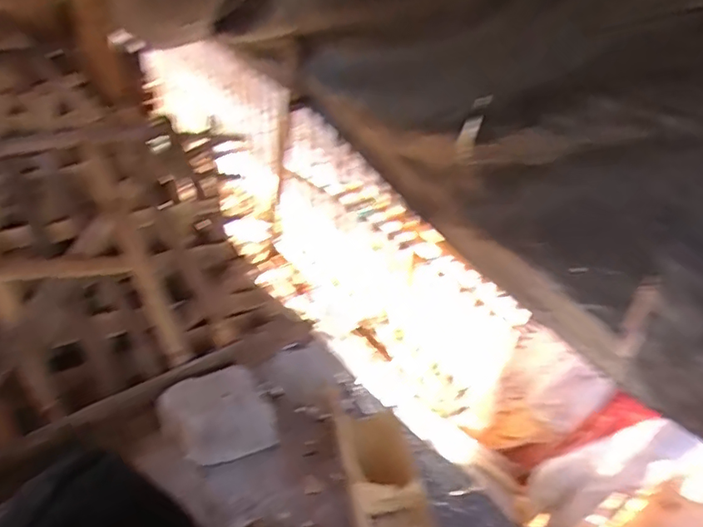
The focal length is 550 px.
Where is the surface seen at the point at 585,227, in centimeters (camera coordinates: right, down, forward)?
(43.1, -6.7, 101.1)

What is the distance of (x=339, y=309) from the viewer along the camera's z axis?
199.6cm

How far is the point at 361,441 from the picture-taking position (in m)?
0.852

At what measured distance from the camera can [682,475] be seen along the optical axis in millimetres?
1084

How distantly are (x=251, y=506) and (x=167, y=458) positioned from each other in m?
0.133

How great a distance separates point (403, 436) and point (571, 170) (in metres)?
0.566

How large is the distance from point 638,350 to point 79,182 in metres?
1.000

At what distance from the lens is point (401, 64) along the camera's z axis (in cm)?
143.3

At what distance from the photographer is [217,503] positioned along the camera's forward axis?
28.12 inches

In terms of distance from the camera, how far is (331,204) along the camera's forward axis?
7.849 ft

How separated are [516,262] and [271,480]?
2.467 ft

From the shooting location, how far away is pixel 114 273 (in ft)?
2.875

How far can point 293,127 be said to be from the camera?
2413 mm

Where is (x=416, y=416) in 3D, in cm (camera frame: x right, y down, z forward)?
(17.4, 40.8, 146.5)

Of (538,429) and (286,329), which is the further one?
(538,429)

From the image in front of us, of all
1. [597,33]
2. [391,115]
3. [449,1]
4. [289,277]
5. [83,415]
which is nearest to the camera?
[83,415]

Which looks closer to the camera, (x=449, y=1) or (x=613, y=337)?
(x=613, y=337)

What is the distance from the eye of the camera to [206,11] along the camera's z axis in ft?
7.079

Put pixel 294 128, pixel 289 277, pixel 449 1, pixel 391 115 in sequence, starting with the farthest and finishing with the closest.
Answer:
pixel 294 128
pixel 289 277
pixel 391 115
pixel 449 1

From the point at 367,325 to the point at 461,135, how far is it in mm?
951

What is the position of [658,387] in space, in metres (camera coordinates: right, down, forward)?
(0.549, 0.222, 0.980)

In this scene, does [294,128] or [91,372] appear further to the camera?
[294,128]

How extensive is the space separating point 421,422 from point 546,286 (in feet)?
1.684
